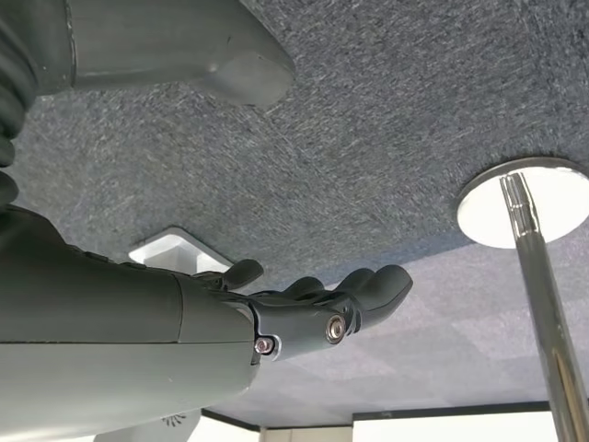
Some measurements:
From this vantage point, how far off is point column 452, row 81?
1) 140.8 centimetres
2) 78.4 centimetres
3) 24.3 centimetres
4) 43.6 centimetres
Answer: 2
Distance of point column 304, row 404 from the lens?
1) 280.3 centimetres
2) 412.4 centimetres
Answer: 1
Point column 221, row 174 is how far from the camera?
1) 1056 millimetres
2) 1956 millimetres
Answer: 1
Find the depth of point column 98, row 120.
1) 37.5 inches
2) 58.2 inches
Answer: 1
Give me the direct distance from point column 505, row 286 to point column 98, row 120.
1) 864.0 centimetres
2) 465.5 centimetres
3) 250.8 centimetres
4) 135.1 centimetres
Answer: 4
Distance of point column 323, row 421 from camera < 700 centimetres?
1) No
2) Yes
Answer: 2
